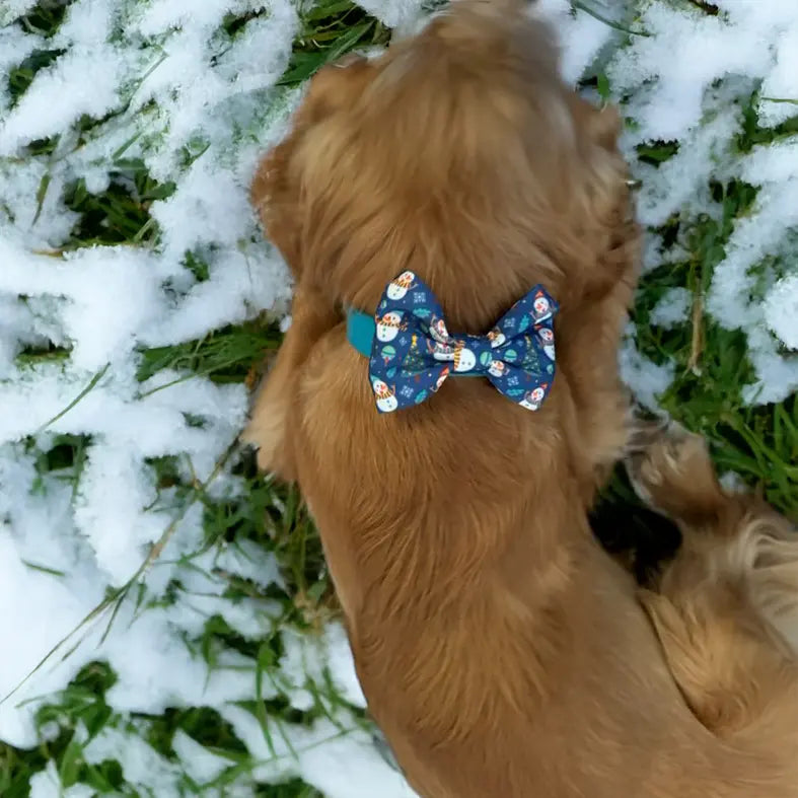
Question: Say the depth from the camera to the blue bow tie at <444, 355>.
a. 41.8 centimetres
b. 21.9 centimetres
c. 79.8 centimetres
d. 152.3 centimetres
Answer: c.

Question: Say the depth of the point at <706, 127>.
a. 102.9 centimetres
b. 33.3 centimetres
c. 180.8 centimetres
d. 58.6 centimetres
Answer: a.

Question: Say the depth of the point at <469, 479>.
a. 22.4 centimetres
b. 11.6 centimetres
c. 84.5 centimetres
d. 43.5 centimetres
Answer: c.

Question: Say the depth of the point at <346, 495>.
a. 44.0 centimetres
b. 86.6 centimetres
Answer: b.

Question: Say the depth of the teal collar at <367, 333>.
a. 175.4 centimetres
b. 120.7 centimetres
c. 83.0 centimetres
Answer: c.

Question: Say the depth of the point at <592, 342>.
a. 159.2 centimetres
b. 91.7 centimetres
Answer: b.

